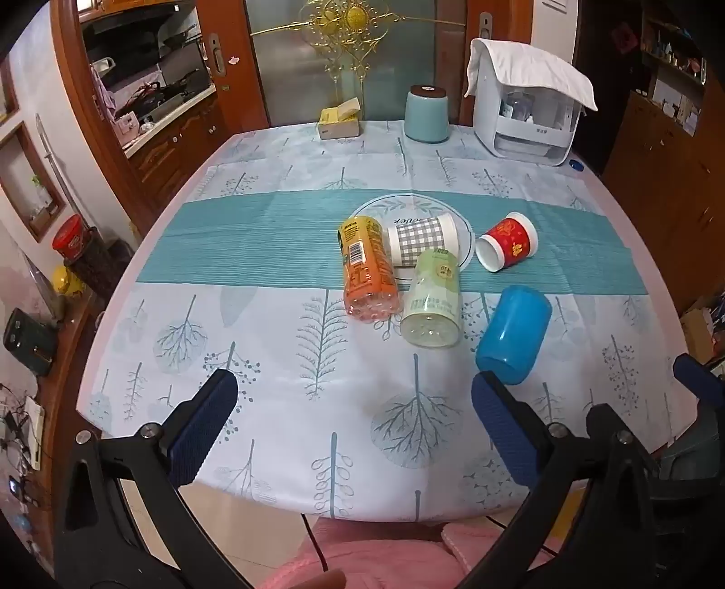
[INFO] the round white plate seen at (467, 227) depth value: 437mm
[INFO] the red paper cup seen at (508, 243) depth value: 339mm
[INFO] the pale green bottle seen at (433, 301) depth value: 277mm
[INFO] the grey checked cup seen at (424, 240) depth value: 345mm
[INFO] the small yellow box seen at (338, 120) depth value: 640mm
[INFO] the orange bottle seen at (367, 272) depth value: 309mm
